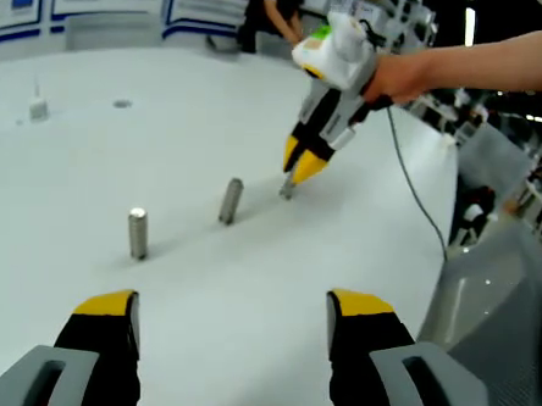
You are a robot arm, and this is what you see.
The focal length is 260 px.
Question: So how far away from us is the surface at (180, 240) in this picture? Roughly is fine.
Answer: 248 mm

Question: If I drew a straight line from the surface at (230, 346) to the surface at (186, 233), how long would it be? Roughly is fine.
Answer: 126 mm

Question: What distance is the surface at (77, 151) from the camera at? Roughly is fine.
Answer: 280 mm

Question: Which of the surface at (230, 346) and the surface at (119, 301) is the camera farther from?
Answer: the surface at (230, 346)

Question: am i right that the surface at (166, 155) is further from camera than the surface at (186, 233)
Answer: yep

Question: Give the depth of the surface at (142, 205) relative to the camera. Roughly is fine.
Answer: 263 mm

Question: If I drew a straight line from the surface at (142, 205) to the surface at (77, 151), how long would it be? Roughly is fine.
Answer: 143 mm

